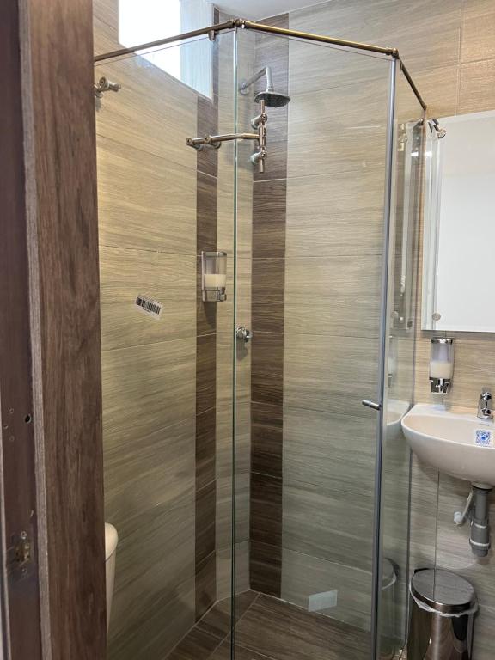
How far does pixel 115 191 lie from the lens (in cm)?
145

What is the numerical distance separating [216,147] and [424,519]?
1.64 m

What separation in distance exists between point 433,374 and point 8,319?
164cm

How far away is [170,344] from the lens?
5.29ft

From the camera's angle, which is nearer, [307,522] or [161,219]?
[161,219]

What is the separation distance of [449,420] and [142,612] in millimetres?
1286

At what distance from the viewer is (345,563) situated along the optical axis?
1833 millimetres

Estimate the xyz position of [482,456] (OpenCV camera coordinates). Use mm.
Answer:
(743, 401, 1498)

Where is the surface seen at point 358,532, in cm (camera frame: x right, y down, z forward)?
(42, 76, 179)

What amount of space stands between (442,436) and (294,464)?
0.57m

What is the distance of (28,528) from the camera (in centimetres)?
54

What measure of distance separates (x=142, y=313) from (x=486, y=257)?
4.15ft

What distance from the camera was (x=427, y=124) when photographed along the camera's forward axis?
1.83m

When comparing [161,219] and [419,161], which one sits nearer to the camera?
[161,219]

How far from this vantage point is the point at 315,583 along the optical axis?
6.23 ft

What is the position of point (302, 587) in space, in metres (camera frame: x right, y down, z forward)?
(0.23, 1.04, 1.92)

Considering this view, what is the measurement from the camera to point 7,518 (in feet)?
1.72

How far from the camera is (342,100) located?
1692 millimetres

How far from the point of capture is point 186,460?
5.57 ft

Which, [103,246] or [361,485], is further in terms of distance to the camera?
[361,485]

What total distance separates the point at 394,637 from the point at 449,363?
1113 millimetres
